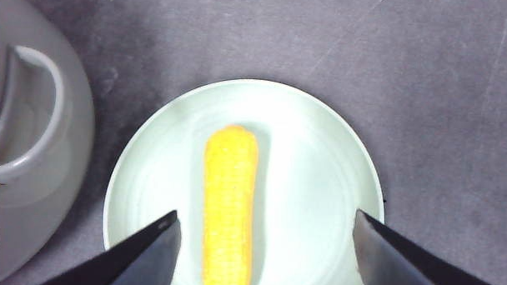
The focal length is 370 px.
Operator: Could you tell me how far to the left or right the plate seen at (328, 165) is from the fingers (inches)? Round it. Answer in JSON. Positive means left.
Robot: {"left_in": -2}
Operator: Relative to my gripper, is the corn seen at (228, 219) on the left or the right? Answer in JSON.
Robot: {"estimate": "left"}
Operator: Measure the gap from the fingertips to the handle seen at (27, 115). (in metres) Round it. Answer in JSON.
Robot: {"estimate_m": 0.15}
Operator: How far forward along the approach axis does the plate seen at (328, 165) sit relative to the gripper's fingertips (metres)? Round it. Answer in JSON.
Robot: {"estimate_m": 0.16}
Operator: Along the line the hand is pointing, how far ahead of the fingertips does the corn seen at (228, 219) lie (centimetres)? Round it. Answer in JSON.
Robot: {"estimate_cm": 10}
